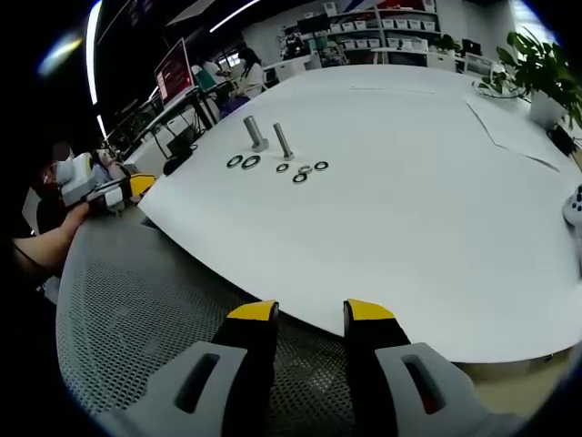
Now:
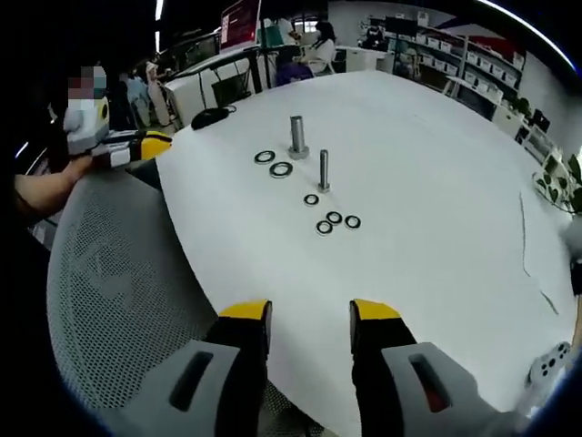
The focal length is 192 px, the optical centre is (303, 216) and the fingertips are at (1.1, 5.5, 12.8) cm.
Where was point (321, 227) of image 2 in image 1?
[297, 179]
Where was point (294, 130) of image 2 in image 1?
[250, 129]
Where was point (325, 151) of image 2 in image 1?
[277, 124]
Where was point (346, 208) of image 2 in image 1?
[312, 161]
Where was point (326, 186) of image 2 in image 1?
[290, 153]
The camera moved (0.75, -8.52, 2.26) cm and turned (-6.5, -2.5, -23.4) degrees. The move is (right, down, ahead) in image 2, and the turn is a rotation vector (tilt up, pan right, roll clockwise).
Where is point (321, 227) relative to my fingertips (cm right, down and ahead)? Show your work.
Same point in image 1: (297, 179)
Lens distortion: small
With the camera's turn undone = (297, 179) rotated by (6.5, 2.5, 23.4) degrees = (325, 159)
Shift in y = 159 - 227 = -68 px
Pixels from centre = 159 - 216 = -57 px
Depth = (focal length × move down - pixels from centre × move ahead) / shift = (192 × (-8.52) - (-57) × 2.26) / (-68) = (-1635.84 - (-128.82)) / (-68) = -1507.02 / (-68) = 22.2 cm
Right of the camera = (x - centre x) × depth / focal length = (321 - 303) × 22.2 / 192 = 2.1 cm
Down from the camera = (y - centre y) × depth / focal length = (227 - 216) × 22.2 / 192 = 1.3 cm
From the fingertips = (right, down, depth) - fingertips = (2.1, 1.3, 22.2) - (1.1, 5.5, 12.8) = (1.0, -4.2, 9.4) cm
If I closed now, would that point be between the fingertips? no
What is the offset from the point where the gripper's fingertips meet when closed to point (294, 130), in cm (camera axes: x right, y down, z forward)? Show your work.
Same point in image 1: (250, 129)
Lens distortion: too large to triangulate
Depth ≈ 26.3 cm
Right of the camera ≈ -1.4 cm
Down from the camera ≈ -12.7 cm
From the fingertips = (right, down, depth) - fingertips = (-1.4, -12.7, 26.3) - (1.1, 5.5, 12.8) = (-2.5, -18.2, 13.5) cm
If I closed now, would that point be between the fingertips? no
